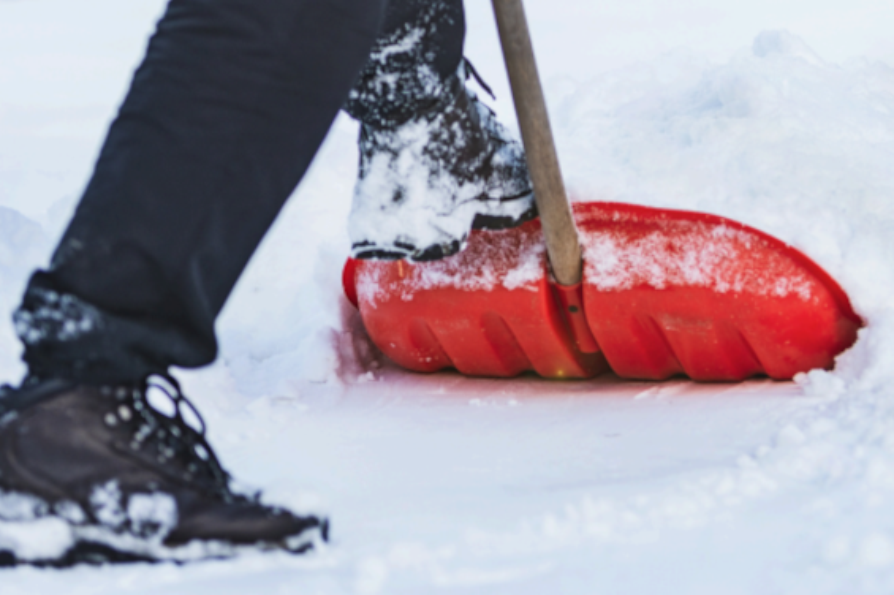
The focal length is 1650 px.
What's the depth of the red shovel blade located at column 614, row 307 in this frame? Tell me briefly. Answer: Close to 1.70 m.
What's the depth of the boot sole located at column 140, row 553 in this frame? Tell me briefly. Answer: Close to 1.26 m.
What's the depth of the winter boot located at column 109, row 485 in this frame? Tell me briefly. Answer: Close to 1.26 m.
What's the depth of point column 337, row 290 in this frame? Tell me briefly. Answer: Close to 1.89 m.
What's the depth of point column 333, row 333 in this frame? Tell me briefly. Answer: Close to 1.86 m.
